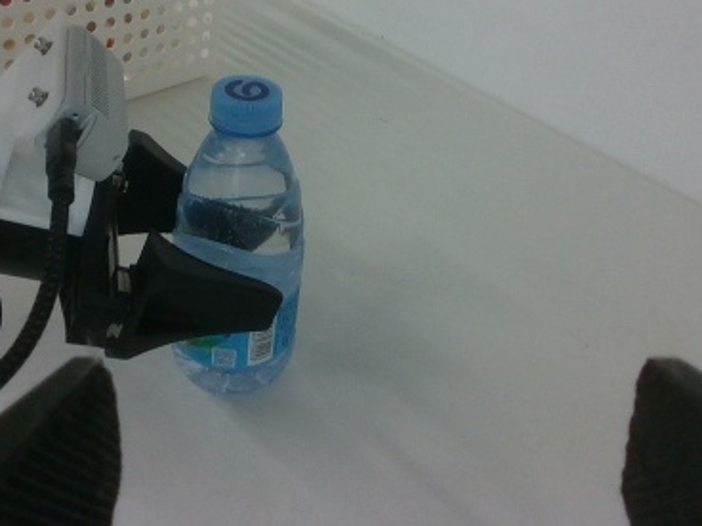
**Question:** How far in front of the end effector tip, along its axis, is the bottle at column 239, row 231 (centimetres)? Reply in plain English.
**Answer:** To be level with the bottle at column 239, row 231, the gripper must still advance 24.3 centimetres.

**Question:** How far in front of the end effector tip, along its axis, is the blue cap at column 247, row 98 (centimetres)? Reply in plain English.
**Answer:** To be level with the blue cap at column 247, row 98, the gripper must still advance 24.8 centimetres.

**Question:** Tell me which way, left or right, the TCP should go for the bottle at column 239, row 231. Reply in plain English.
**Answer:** Aligning the TCP with the bottle at column 239, row 231 requires a shift to the left.

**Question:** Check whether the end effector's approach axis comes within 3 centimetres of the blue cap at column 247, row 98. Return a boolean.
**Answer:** False

